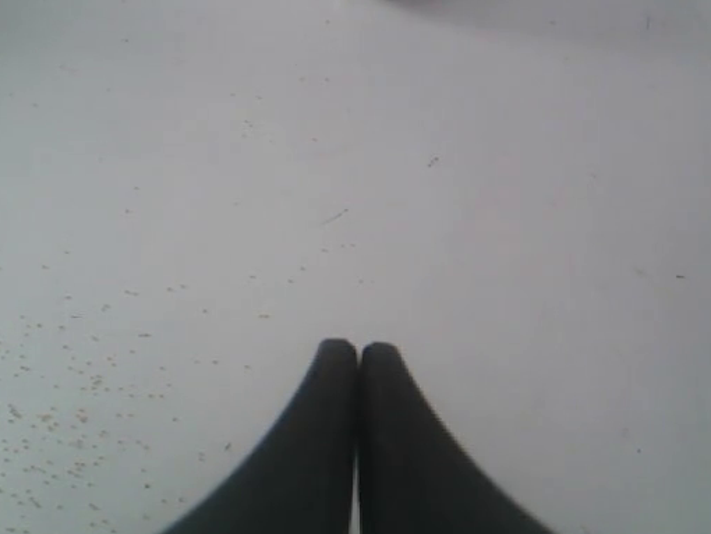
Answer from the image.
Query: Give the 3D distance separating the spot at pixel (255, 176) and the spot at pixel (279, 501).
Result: 0.312 m
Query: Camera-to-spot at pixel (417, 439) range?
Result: 0.087 m
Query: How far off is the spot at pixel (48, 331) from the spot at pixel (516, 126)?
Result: 0.270 m
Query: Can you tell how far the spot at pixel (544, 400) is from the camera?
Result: 0.341 m
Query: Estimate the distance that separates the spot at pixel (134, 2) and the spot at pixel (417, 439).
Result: 0.389 m
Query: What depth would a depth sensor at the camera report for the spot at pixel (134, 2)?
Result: 0.403 m
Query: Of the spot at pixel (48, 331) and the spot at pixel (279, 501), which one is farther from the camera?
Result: the spot at pixel (48, 331)
